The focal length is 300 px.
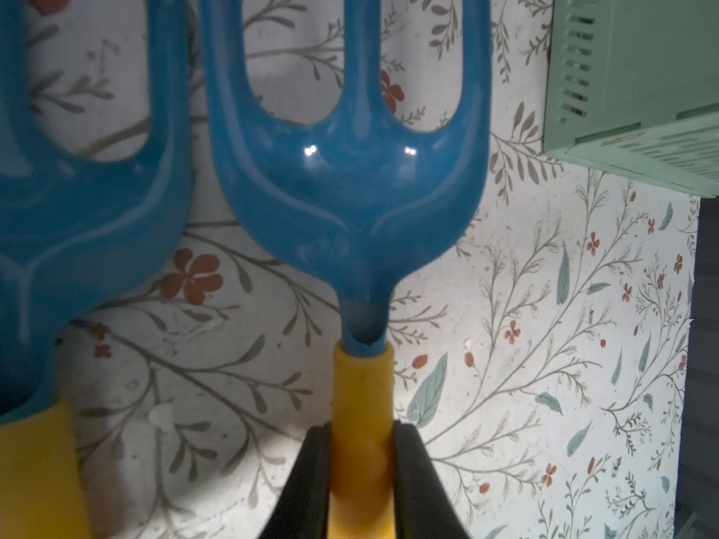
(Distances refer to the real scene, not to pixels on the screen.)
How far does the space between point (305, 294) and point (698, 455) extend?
0.495 m

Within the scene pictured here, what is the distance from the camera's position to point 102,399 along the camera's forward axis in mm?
81

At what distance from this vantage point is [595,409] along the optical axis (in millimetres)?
220

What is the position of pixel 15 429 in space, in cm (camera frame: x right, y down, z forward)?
(-7.0, 3.0, 6.1)

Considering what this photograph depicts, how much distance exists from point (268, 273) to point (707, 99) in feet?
0.598

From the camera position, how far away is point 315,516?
64mm

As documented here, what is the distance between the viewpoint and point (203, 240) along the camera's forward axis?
89mm

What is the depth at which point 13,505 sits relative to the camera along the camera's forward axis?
0.202 feet

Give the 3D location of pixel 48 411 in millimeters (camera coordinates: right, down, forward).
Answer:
(-68, 29, 66)

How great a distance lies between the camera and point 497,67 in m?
0.141

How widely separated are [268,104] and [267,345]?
7.2 cm

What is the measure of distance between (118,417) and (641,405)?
0.361 metres

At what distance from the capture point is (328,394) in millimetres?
114

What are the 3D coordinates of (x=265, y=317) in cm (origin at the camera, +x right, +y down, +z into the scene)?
(-3.1, 1.5, 10.0)

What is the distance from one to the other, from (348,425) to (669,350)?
349 mm

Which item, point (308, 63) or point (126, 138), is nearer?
point (126, 138)

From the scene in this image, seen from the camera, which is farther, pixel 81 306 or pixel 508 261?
pixel 508 261

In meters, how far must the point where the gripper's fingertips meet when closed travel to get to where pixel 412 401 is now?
0.046

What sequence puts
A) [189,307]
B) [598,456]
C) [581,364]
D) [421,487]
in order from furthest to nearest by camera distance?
[598,456]
[581,364]
[189,307]
[421,487]

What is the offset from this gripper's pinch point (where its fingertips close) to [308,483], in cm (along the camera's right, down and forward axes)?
(-1.1, -0.4, -2.5)

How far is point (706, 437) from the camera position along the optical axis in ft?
1.088

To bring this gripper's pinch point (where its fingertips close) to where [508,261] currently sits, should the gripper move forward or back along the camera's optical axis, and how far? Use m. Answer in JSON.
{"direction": "forward", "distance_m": 0.062}

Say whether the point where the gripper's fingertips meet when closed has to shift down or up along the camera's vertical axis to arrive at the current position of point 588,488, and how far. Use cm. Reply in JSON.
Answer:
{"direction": "down", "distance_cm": 10.3}

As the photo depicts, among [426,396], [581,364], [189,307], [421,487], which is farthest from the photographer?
[581,364]

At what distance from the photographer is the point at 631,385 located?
0.246 metres

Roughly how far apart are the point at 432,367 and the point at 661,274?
0.249 metres

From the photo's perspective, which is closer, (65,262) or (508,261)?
(65,262)
